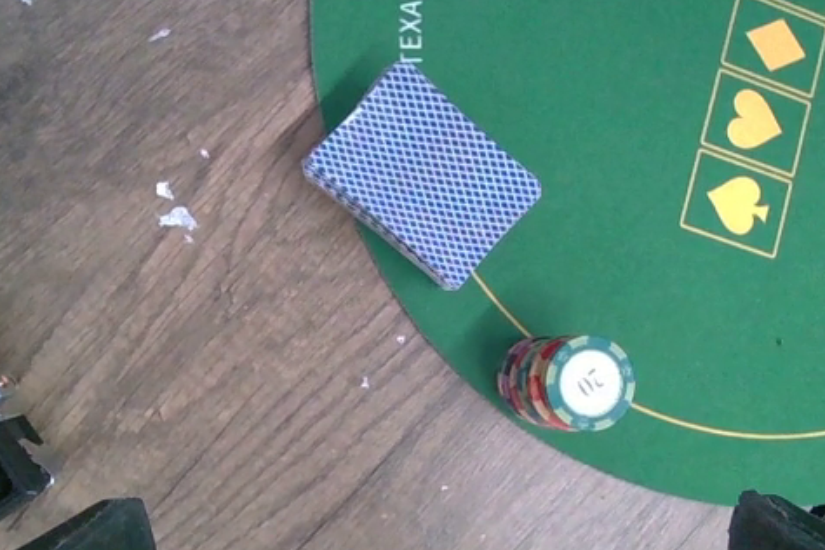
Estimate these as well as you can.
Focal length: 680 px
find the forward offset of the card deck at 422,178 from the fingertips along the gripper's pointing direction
roughly 9 in
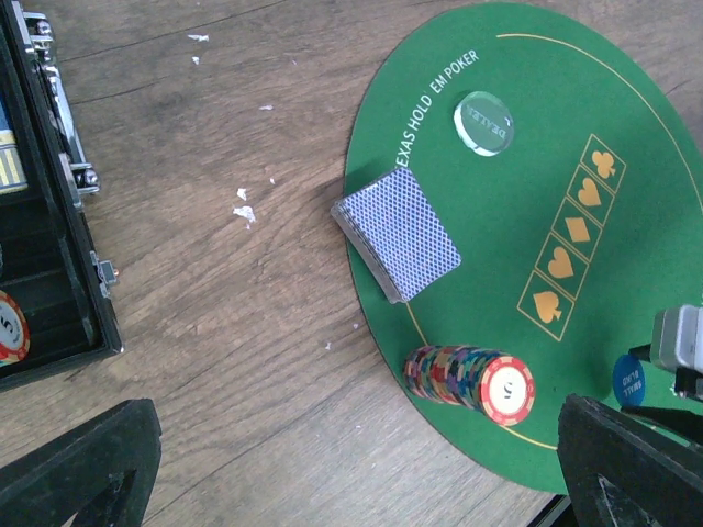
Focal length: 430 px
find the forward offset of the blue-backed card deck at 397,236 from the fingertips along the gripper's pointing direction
roughly 9 in
